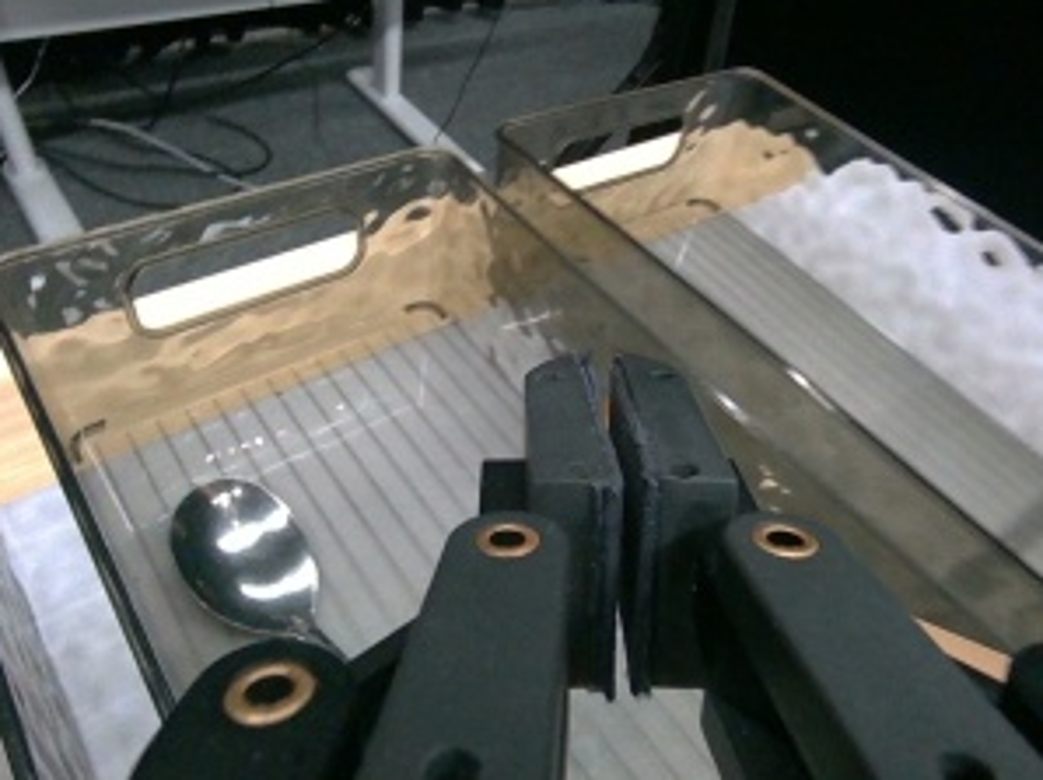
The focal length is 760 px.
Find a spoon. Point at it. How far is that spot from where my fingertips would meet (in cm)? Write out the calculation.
Where the fingertips would meet: at (597, 421), depth ~ 11.4 cm
Spoon: at (243, 557), depth ~ 22.8 cm
Forward = object depth - fingertip depth = 22.8 - 11.4 = 11.4 cm
Right of the fingertips ~ -9.6 cm
Down from the fingertips ~ 4.9 cm
Straight-line distance = sqrt(forward**2 + right**2 + down**2) = sqrt(11.4**2 + (-9.6)**2 + 4.9**2) = 15.7 cm
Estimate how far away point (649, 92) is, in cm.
33.9
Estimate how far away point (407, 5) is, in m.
1.976
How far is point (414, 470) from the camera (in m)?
0.266
